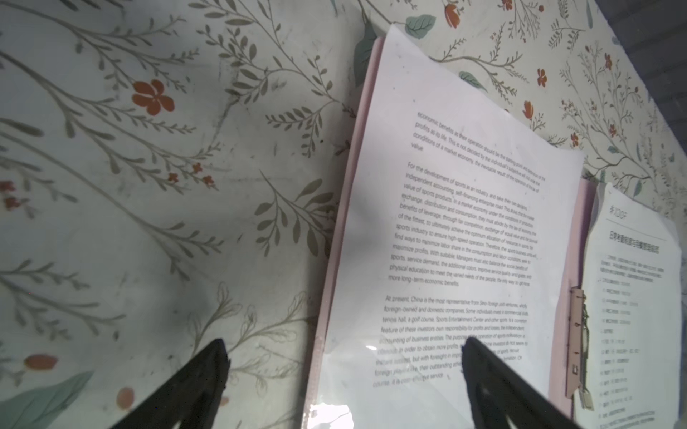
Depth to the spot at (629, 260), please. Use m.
0.260 m
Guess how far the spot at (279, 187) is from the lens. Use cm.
12.5 cm
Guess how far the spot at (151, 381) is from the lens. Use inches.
4.0 in
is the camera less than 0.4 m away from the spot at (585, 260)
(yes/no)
yes
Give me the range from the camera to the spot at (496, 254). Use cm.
18.5 cm
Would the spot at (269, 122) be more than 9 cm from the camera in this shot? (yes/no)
yes
